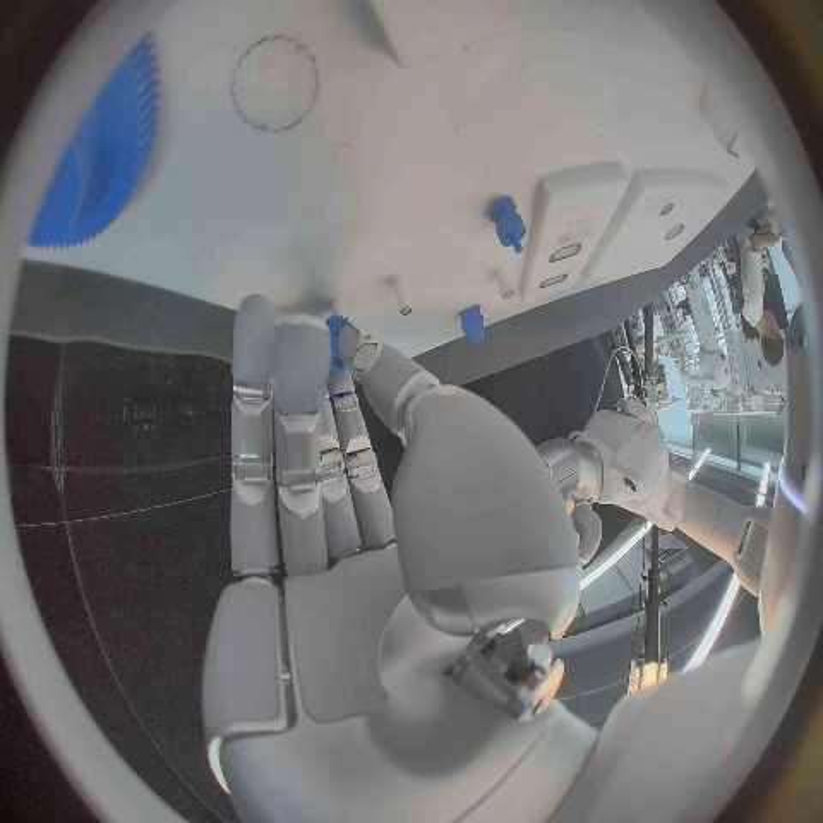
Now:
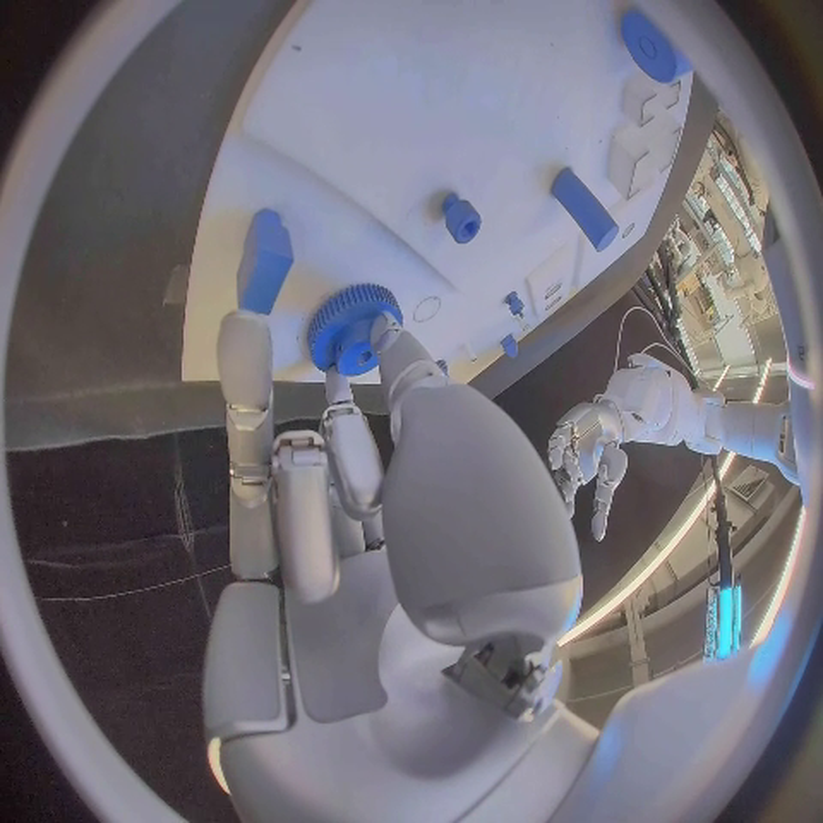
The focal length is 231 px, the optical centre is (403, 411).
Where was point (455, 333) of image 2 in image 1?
[375, 235]
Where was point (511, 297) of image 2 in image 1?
[508, 207]
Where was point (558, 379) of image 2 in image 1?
[509, 396]
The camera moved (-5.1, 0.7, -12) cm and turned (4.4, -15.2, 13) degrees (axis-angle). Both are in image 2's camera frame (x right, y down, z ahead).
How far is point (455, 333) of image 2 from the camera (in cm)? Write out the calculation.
In image 1: (375, 235)
Lens distortion: too large to triangulate
Estimated depth ≈ 21.9 cm
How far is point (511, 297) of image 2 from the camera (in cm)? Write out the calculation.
In image 1: (508, 207)
Lens distortion: too large to triangulate
Estimated depth ≈ 19.7 cm
